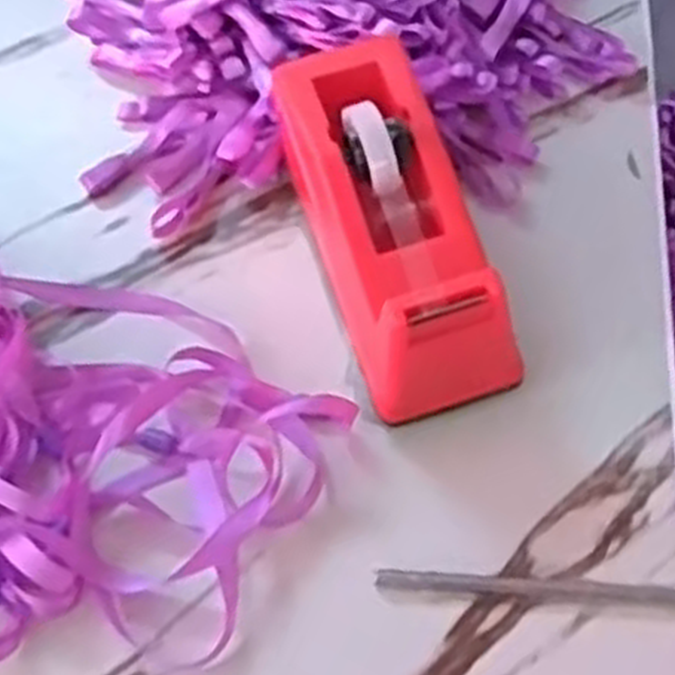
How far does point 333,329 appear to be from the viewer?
451 mm

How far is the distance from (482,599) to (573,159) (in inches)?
8.48

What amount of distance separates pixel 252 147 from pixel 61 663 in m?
0.238

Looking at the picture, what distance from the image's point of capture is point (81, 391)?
432mm

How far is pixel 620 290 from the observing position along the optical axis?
44.6 cm

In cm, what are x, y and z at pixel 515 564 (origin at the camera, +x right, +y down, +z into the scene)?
(6.6, 8.3, 38.6)

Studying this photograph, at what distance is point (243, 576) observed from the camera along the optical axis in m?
0.391

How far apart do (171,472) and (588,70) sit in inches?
11.12

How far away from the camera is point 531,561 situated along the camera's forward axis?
0.386 meters

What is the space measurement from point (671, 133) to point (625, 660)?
65.5cm

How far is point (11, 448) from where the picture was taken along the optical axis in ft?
1.372

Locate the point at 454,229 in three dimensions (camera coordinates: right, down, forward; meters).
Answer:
(0.046, -0.043, 0.406)

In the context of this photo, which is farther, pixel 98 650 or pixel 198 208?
pixel 198 208

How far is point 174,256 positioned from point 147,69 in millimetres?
107

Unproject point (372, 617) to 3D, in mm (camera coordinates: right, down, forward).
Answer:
(13, 100, 378)

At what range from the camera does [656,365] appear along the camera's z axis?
426 mm

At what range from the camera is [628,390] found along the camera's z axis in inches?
16.54

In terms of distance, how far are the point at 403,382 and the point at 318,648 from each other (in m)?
0.099

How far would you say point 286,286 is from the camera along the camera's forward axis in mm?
463
